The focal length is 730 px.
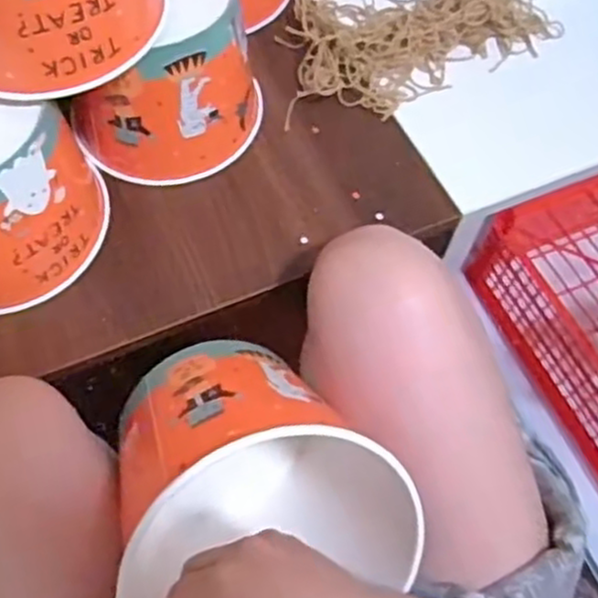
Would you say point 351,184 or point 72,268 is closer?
point 72,268

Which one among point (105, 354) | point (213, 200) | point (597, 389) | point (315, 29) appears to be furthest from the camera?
point (597, 389)

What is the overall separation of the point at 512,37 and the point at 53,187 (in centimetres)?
44.4

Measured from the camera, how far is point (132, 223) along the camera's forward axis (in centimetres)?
55.8

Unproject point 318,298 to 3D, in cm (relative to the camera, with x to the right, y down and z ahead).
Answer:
(1.2, -0.2, 47.2)

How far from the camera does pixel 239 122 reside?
57.6cm

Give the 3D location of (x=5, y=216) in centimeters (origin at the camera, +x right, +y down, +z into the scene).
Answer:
(-18.9, -5.3, 45.0)

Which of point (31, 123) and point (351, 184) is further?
point (351, 184)

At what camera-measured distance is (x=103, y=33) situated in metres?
0.424

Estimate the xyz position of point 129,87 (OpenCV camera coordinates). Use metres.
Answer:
(-0.121, -0.151, 0.496)

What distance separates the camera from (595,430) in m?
0.922

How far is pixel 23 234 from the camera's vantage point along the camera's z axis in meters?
0.470

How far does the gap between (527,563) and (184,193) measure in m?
0.345

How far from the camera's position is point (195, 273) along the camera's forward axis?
543mm

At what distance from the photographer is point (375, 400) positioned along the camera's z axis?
46.5cm

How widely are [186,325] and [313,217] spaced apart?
0.133 m

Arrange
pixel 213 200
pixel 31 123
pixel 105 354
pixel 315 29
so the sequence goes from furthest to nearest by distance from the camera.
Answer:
pixel 315 29 → pixel 213 200 → pixel 105 354 → pixel 31 123

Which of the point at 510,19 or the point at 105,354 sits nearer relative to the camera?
the point at 105,354

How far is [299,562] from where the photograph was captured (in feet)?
1.305

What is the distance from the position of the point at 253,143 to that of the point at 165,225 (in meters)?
0.108

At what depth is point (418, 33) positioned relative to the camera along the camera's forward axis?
0.635 m

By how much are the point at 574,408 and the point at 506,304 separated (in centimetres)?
14.7

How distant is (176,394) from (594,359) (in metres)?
0.599
